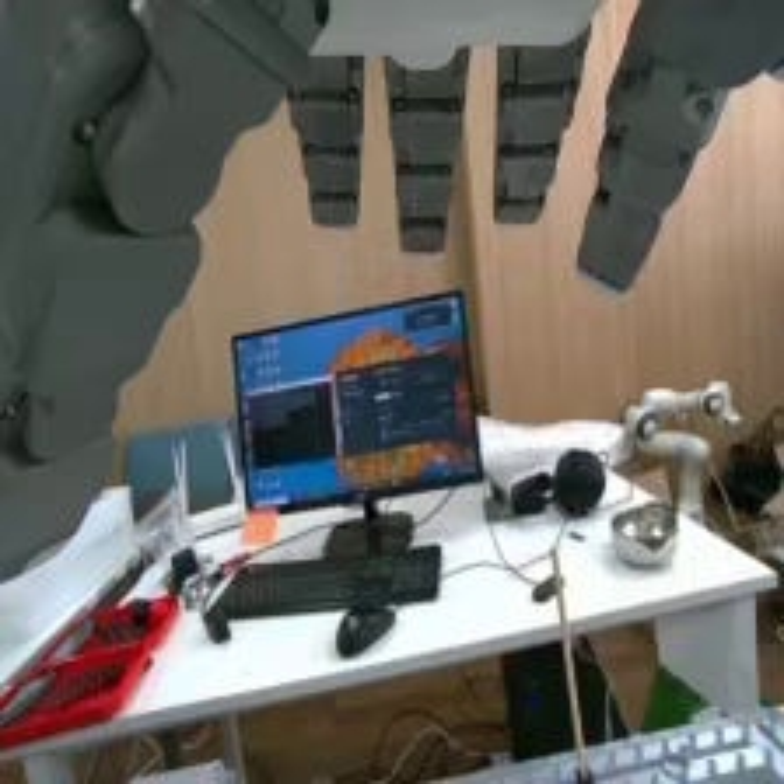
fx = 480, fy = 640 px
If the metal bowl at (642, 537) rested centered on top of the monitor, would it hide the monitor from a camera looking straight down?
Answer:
no
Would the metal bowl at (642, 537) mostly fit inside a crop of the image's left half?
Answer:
no
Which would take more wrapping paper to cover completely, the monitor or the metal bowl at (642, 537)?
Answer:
the monitor
